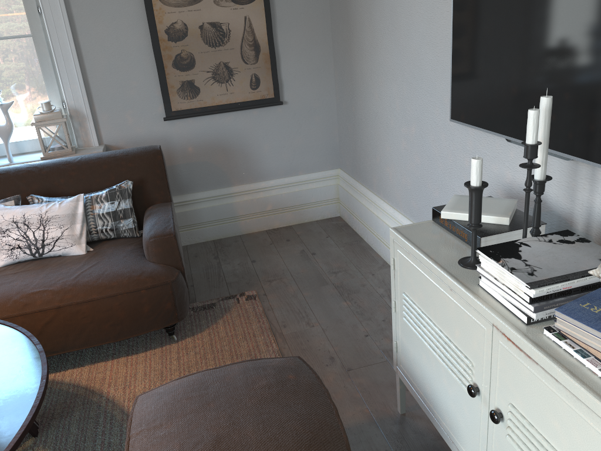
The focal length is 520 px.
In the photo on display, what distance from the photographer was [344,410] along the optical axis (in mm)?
2011

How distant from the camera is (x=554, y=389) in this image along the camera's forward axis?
1.03m

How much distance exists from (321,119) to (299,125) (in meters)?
0.17

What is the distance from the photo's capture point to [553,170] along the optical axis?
166 centimetres

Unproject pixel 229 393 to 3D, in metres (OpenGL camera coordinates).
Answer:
(-0.20, -0.49, -1.50)

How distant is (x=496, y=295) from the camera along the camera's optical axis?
4.10 ft

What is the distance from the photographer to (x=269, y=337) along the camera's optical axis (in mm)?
2494

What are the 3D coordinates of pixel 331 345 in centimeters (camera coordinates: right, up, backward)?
(14, -57, -241)

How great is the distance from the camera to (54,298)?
2.25 m

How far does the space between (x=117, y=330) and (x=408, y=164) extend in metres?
1.63

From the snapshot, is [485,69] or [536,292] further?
[485,69]

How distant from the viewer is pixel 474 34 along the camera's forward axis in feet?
6.15

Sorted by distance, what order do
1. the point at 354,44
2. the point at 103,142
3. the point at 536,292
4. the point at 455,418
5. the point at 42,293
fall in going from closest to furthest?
1. the point at 536,292
2. the point at 455,418
3. the point at 42,293
4. the point at 354,44
5. the point at 103,142

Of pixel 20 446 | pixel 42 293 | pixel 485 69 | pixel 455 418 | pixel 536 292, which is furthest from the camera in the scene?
pixel 42 293

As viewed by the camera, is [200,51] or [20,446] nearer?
[20,446]

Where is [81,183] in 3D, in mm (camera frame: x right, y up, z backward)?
(-1164, 205, -2770)

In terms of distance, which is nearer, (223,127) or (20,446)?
(20,446)

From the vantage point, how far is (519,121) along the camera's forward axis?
1.72 metres

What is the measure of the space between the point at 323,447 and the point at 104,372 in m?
1.41

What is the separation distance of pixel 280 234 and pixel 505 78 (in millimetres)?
2179

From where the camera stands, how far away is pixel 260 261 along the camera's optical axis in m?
3.30

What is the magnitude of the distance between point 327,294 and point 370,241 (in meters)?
0.65

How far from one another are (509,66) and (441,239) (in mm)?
635
